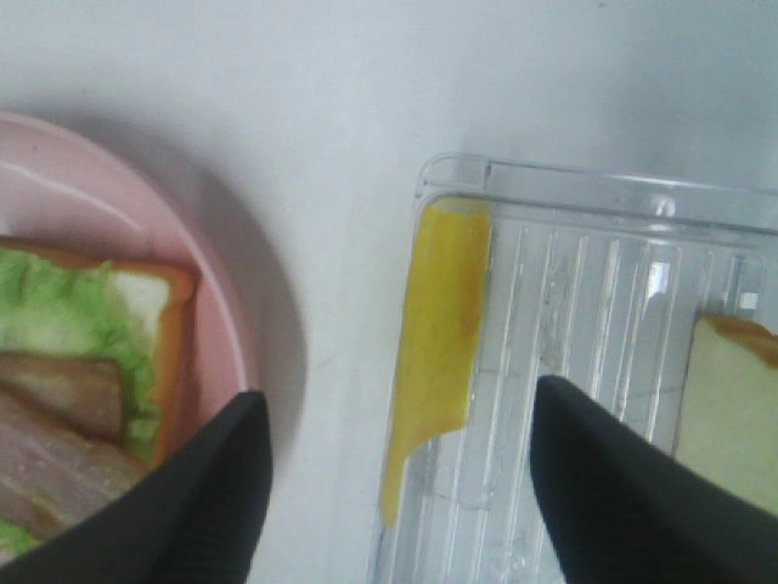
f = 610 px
(1) Left/right offset of the plate seen at <68, 195> with respect to the end effector? (Unit: cm)
Solution: 12.0 centimetres to the left.
(2) Left/right offset of the sandwich seen at <90, 327> with respect to the end effector? (Unit: cm)
Solution: 10.4 centimetres to the left.
(3) How far forward of the tool tip is the plate seen at <68, 195>, along the tool axis? (Unit: cm)
Solution: About 13.1 centimetres.
(4) how far ahead of the gripper tips is the sandwich seen at <90, 327> along its axis
(Unit: cm)
Solution: About 9.6 centimetres.
